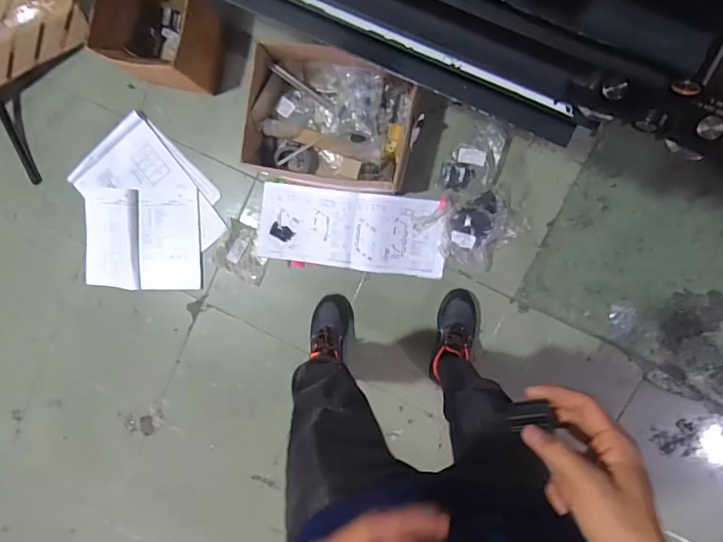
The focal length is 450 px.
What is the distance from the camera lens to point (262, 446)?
4.271ft

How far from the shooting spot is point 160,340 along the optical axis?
1281mm

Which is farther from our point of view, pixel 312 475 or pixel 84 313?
pixel 84 313

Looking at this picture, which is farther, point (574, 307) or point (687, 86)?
point (574, 307)

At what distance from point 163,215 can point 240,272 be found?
0.851 ft

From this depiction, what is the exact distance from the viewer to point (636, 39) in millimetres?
237

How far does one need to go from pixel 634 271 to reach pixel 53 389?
64.14 inches

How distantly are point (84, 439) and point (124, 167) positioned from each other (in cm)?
81.5

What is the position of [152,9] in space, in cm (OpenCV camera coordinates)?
(-48.7, -60.7, 103.3)

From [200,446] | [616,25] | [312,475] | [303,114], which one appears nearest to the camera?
[616,25]

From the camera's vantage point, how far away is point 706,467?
48.92 inches

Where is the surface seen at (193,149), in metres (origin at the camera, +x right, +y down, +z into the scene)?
(-0.447, -0.320, 1.178)

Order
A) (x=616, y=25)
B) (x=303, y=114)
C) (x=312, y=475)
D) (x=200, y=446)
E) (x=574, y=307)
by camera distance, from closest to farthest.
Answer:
(x=616, y=25) → (x=312, y=475) → (x=303, y=114) → (x=574, y=307) → (x=200, y=446)

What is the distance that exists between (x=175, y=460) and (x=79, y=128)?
0.976 metres

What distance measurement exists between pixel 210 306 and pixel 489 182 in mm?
820

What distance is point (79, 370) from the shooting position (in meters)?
1.287

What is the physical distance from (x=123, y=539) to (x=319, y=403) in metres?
1.124

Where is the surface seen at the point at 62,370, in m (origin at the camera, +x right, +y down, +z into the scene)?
(-0.869, 0.289, 1.277)

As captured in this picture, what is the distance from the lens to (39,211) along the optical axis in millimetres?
1188

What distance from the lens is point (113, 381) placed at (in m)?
1.299

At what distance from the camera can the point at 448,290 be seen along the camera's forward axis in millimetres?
1230

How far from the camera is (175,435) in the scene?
1.335 m

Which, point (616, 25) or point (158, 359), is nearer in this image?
point (616, 25)
